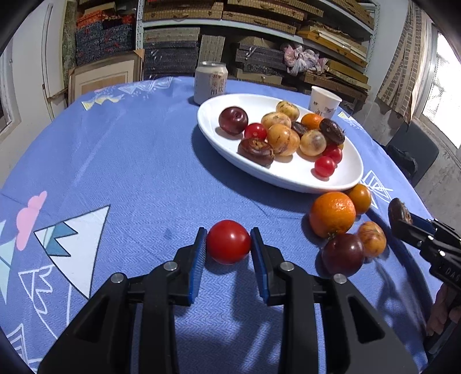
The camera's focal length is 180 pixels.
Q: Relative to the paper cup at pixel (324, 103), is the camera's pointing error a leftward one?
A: Yes
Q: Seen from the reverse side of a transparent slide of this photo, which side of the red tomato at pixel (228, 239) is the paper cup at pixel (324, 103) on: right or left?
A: Left
